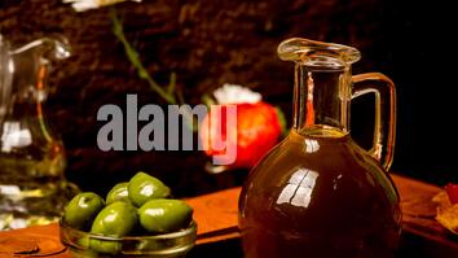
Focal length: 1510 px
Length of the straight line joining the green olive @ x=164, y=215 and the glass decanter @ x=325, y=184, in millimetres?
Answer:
Approx. 92 millimetres
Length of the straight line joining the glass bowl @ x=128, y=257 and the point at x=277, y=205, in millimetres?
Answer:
Approx. 90 millimetres
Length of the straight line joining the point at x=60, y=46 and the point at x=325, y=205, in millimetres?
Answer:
Approx. 321 millimetres
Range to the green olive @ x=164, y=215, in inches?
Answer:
Approx. 32.5 inches
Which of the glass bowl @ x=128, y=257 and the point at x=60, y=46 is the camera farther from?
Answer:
The point at x=60, y=46
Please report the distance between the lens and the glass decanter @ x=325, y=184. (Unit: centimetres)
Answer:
Approx. 84.0 centimetres
